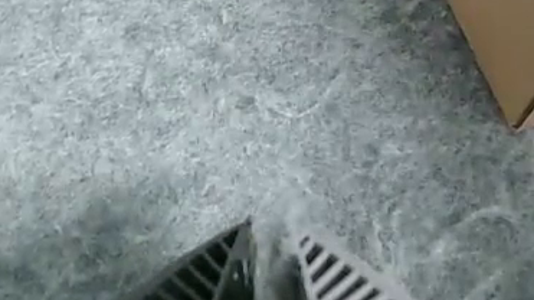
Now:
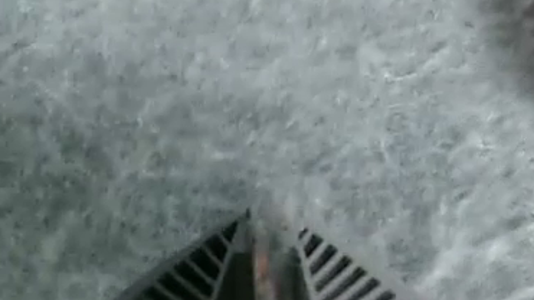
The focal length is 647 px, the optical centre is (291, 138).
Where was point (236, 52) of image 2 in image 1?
[141, 137]
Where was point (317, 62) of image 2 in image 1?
[221, 123]
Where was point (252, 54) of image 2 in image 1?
[156, 133]
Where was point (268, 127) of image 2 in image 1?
[186, 198]
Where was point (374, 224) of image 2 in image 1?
hidden
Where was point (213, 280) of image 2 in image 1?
on the gripper
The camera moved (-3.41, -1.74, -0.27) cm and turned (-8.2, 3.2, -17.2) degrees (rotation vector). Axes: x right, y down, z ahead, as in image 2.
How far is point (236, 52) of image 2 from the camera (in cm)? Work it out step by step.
In image 1: (141, 137)
Lens distortion: small
Without the rotation = (141, 137) rotated by (8.2, -3.2, 17.2) degrees = (122, -7)
Disparity in x = 122 - 236 = -114 px
Pixels from centre = 122 - 291 = -169 px
Depth = (focal length * move right - pixels from centre * move ahead) / disparity = (647 * (-3.41) - (-169) * (-0.27)) / (-114) = (-2206.27 - 45.63) / (-114) = -2251.9 / (-114) = 19.8 cm
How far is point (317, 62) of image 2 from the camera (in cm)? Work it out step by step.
In image 1: (221, 123)
Lens distortion: small
Without the rotation = (221, 123) rotated by (8.2, -3.2, 17.2) degrees = (205, 4)
Disparity in x = 205 - 317 = -112 px
Pixels from centre = 205 - 291 = -86 px
Depth = (focal length * move right - pixels from centre * move ahead) / disparity = (647 * (-3.41) - (-86) * (-0.27)) / (-112) = (-2206.27 - 23.22) / (-112) = -2229.49 / (-112) = 19.9 cm
